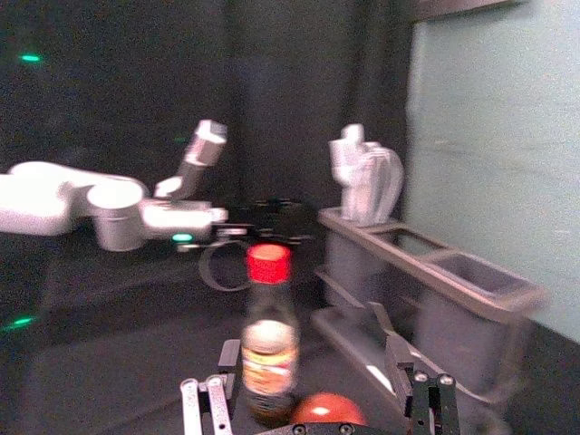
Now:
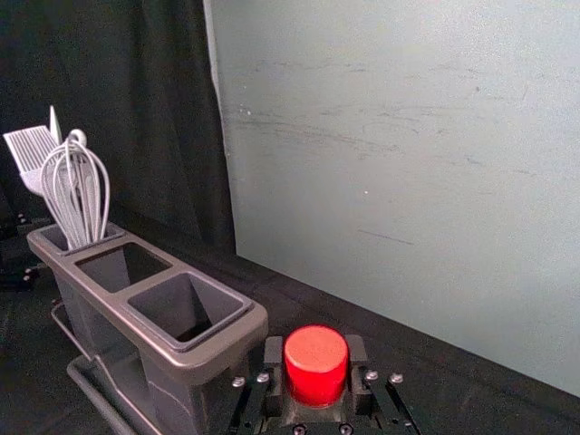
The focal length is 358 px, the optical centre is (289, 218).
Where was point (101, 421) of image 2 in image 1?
[343, 359]
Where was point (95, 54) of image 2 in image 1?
[321, 84]
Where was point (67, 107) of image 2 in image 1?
[291, 124]
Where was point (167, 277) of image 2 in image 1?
[449, 253]
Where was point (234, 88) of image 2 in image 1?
[430, 118]
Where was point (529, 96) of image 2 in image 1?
out of view
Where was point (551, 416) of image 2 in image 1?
out of view
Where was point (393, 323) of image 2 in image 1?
out of view
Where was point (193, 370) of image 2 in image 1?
[506, 310]
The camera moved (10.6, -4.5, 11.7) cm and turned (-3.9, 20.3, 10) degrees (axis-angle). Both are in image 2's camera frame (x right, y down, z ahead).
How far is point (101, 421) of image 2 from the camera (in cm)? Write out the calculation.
In image 1: (343, 359)
Lens distortion: small
Corrected for the turn = (343, 359) rotated by (3.9, -20.3, -10) degrees = (237, 331)
Disparity in x = 237 - 101 = 136 px
Pixels from centre = 237 - 289 = -52 px
Depth = (focal length · move right - pixels from centre · move ahead) / disparity = (358 · 10.6 - (-52) · 11.7) / 136 = (3794.8 - (-608.4)) / 136 = 4403.2 / 136 = 32.4 cm
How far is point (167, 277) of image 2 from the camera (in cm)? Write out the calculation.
In image 1: (449, 253)
Lens distortion: small
Corrected for the turn = (449, 253) rotated by (3.9, -20.3, -10) degrees = (314, 211)
Disparity in x = 314 - 167 = 147 px
Pixels from centre = 314 - 289 = 25 px
Depth = (focal length · move right - pixels from centre · move ahead) / disparity = (358 · 10.6 - 25 · 11.7) / 147 = (3794.8 - 292.5) / 147 = 3502.3 / 147 = 23.8 cm
